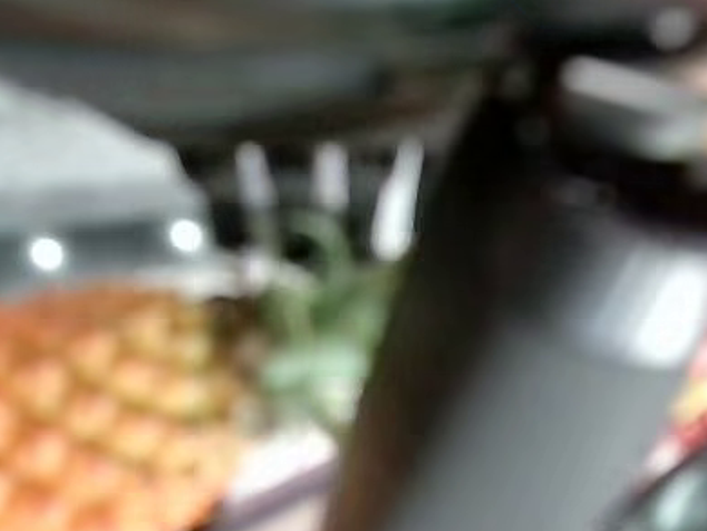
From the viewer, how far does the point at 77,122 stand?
0.169 m

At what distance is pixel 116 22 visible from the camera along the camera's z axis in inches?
1.94

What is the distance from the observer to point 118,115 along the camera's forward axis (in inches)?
2.50

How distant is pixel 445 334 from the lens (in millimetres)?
55

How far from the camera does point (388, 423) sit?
63mm

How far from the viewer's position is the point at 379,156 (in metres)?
0.121

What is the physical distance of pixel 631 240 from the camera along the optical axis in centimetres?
4.4

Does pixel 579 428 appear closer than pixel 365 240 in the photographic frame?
Yes

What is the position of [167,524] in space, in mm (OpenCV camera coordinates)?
(-50, 70, 141)

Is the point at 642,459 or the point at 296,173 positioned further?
the point at 296,173

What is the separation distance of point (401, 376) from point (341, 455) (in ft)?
0.067

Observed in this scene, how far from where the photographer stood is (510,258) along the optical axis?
4.9 cm

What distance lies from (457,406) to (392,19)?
0.119ft

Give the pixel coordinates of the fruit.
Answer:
(38, 453)

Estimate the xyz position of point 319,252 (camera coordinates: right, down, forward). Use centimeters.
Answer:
(-0.9, -0.3, 15.1)

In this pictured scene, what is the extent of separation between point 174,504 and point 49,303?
0.064m

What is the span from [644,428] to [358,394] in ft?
0.110

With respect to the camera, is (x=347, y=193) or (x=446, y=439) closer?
(x=446, y=439)
